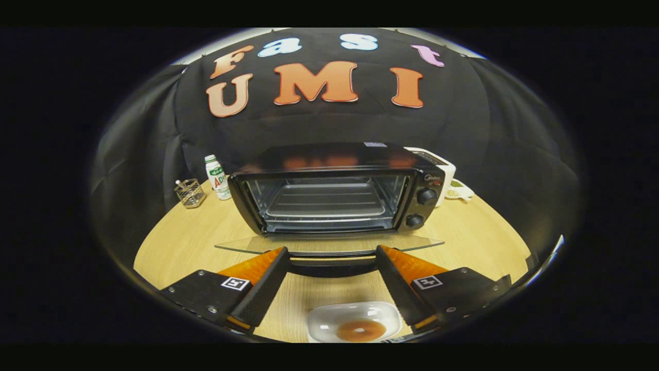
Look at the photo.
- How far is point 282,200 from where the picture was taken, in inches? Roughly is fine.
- Roughly 15in from the viewpoint.
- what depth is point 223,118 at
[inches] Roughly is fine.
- The depth is 28in.
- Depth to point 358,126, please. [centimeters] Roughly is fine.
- 78cm, roughly.
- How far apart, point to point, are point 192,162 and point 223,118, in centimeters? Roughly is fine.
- Estimated: 47cm.
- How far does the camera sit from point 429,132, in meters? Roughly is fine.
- 0.77m or so.
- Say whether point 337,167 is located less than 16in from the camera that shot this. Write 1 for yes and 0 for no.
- 1
